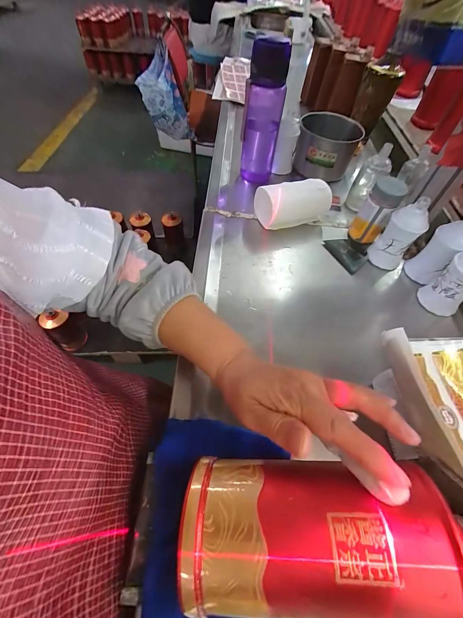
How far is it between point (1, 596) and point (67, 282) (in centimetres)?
20.5

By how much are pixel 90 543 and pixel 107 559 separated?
0.029 meters

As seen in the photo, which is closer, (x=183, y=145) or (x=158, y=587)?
(x=158, y=587)

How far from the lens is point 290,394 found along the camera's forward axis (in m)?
0.199

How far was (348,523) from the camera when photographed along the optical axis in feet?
0.520

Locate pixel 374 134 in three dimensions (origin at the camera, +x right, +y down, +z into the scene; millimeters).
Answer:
(417, -507, 781)

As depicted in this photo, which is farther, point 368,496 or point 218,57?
point 218,57

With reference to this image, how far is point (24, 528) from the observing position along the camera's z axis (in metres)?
0.157

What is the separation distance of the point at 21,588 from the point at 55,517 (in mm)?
33

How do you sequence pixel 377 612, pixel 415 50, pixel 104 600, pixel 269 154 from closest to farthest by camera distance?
1. pixel 377 612
2. pixel 104 600
3. pixel 415 50
4. pixel 269 154

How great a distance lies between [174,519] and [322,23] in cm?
220.6

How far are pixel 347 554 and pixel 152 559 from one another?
0.149 m

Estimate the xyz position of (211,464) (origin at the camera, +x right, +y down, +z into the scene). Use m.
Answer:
(-0.016, 0.121, 0.210)

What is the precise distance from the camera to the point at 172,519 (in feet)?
0.732

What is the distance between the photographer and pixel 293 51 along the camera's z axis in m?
1.266

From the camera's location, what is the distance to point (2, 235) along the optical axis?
19.2cm

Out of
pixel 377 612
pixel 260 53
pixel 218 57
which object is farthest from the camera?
pixel 218 57

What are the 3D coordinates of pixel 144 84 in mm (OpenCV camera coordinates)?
(-316, -816, 976)

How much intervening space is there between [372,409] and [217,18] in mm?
2056

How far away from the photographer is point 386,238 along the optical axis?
449mm

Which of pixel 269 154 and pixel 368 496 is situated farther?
pixel 269 154

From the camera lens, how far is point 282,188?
0.499 meters

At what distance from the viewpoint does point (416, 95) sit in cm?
86.8
